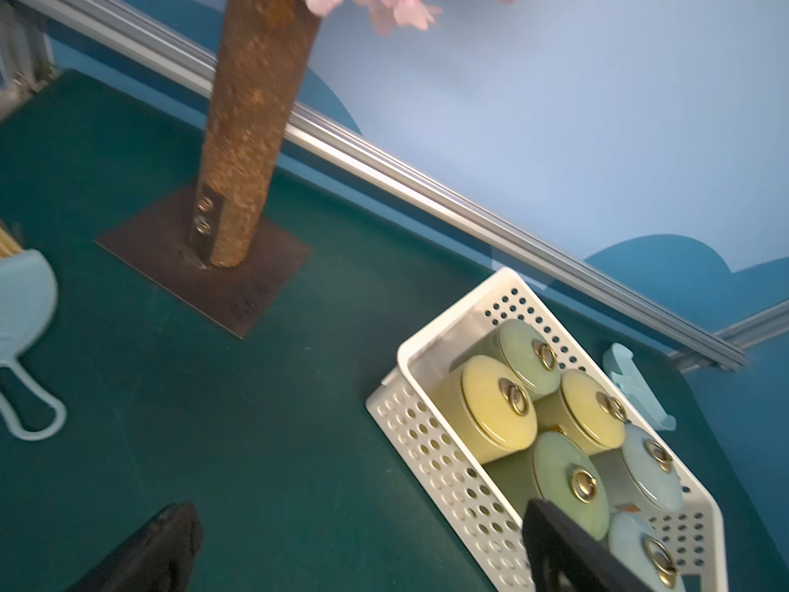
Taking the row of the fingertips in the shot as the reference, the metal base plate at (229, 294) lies above it.
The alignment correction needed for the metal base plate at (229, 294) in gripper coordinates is 120 mm left and 34 mm down.
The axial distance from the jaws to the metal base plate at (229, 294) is 217 mm.
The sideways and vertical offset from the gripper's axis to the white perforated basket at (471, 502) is 85 mm right and 152 mm down.
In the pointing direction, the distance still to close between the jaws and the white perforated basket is 112 mm.
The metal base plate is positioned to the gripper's left.
